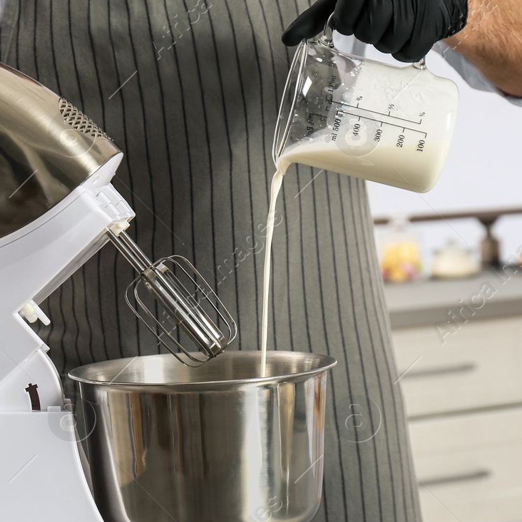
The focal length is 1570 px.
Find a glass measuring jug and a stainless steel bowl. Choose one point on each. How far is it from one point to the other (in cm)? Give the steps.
Glass measuring jug: pixel (364, 117), depth: about 125.1 cm
Stainless steel bowl: pixel (203, 443), depth: about 112.3 cm
Difference across the image: about 27.7 cm
Depth difference = 125.1 - 112.3 = 12.8 cm
Straight-line distance = sqrt(difference across the image^2 + depth difference^2) = sqrt(27.7^2 + 12.8^2) = 30.5 cm
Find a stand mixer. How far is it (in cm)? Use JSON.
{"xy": [14, 377], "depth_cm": 118.2}
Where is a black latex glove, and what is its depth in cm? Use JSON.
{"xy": [391, 6], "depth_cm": 121.0}
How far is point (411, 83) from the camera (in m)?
1.251
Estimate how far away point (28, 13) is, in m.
1.447
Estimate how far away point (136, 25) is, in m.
1.437
